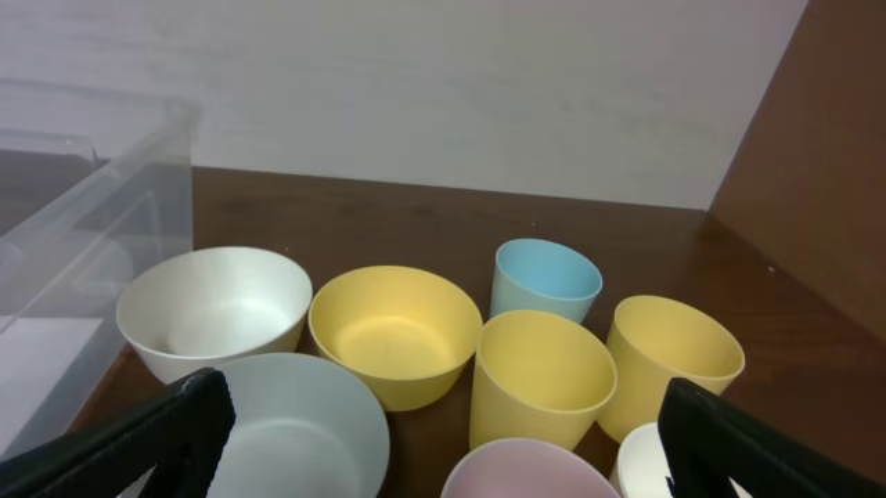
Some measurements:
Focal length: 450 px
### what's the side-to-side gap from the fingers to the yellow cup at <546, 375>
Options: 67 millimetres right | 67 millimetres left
67 millimetres right

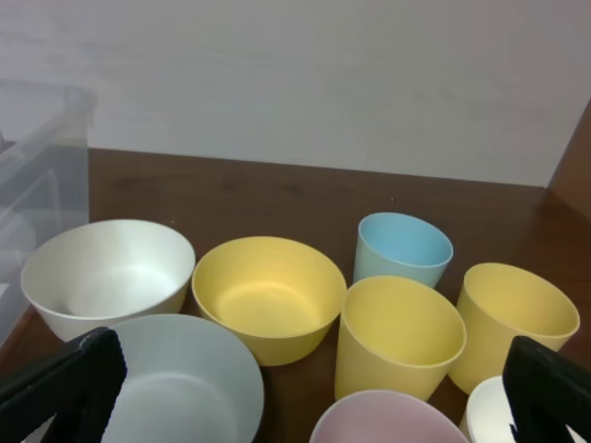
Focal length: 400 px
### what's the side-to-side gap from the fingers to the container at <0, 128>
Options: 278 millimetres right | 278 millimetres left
278 millimetres left

